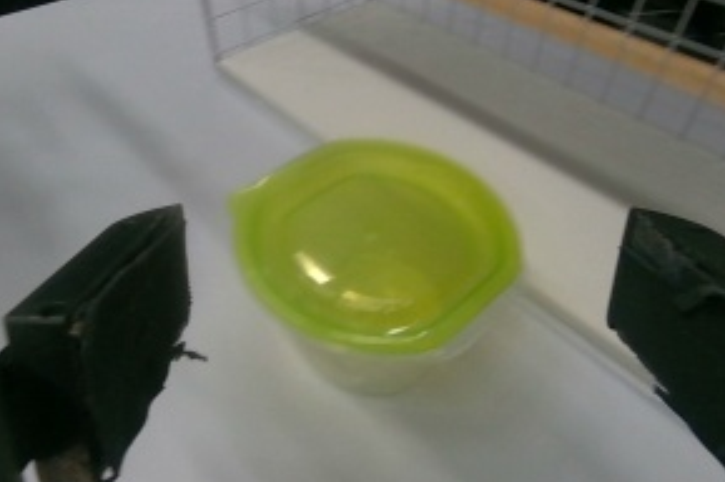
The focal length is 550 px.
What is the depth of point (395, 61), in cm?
38.6
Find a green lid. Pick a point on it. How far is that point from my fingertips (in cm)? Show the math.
Where the fingertips would meet: pixel (388, 255), depth ≈ 11.2 cm
Green lid: pixel (377, 244), depth ≈ 20.8 cm
Forward = object depth - fingertip depth = 20.8 - 11.2 = 9.6 cm
Right of the fingertips ≈ 0.4 cm
Down from the fingertips ≈ 0.3 cm
Straight-line distance = √(forward² + right² + down²) = √(9.6² + 0.4² + 0.3²) = 9.6 cm
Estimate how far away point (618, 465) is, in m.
0.203
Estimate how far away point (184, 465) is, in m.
0.206
